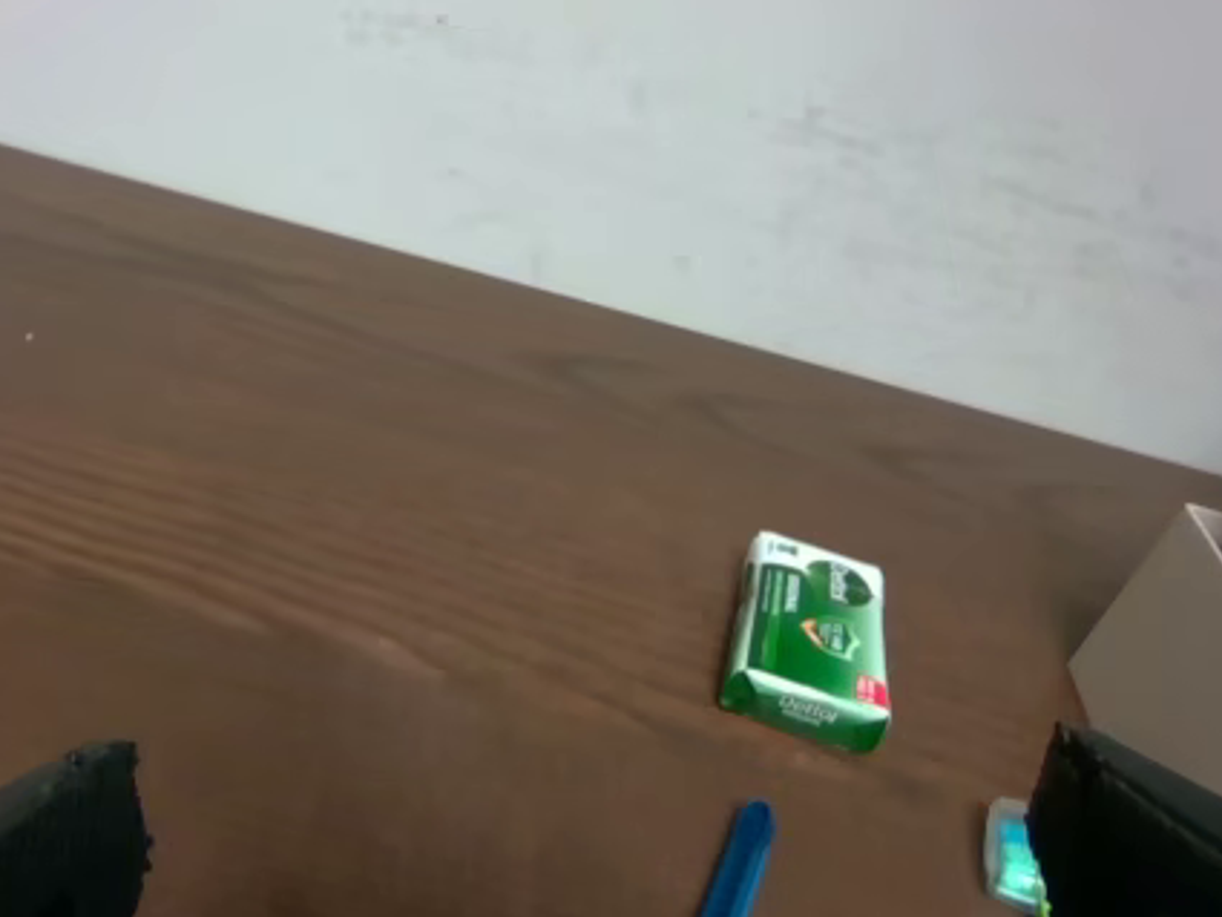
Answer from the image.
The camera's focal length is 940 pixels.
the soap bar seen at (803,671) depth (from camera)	331 mm.
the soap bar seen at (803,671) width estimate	55 mm.
